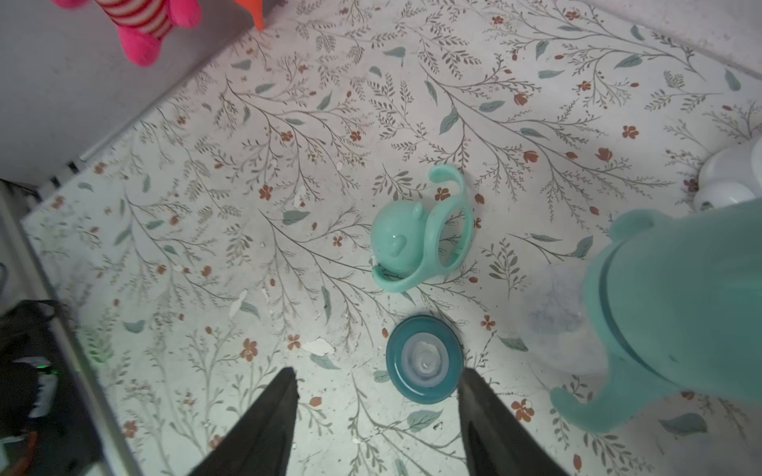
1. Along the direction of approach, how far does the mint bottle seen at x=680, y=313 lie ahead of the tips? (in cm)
1.5 cm
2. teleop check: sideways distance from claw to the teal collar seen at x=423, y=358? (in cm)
right by 3.6 cm
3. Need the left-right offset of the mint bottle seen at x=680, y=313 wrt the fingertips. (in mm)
right by 112 mm
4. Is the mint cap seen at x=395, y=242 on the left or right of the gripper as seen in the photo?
right
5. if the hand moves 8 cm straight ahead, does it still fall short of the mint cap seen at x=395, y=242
yes
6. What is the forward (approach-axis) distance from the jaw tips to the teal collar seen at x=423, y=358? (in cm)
9.0 cm
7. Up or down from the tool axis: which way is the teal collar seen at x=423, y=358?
down
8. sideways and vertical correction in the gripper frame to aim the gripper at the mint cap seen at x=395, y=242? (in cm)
right by 1.4 cm, down by 2.5 cm
